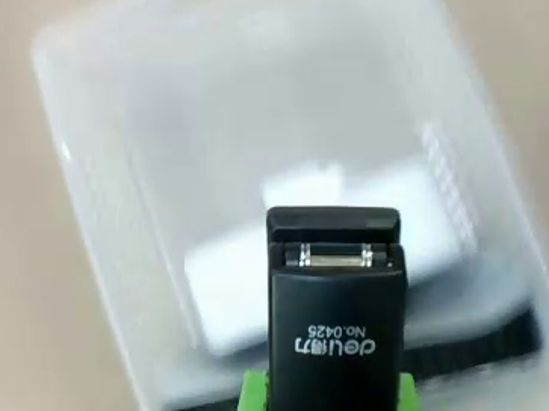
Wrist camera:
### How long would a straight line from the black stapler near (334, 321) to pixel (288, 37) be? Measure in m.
0.269

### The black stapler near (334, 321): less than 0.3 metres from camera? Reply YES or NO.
YES

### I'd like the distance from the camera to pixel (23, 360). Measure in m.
0.375

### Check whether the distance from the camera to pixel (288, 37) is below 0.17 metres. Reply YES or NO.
NO

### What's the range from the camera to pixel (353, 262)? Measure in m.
0.116

